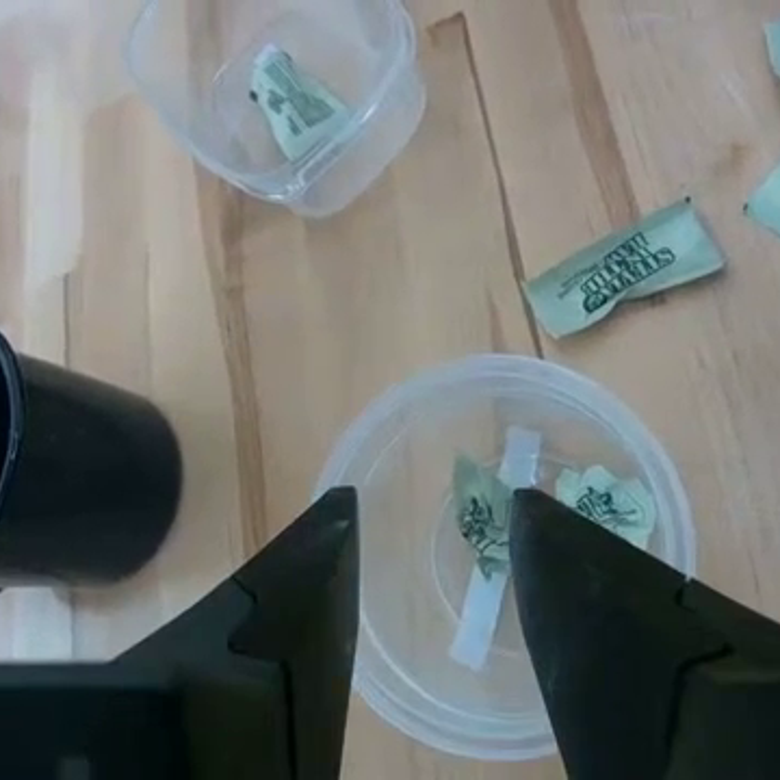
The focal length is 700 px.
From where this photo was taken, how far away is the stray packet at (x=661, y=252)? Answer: about 9.2 inches
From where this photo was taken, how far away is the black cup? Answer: about 8.7 inches
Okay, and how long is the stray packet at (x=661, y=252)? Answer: about 2.4 inches
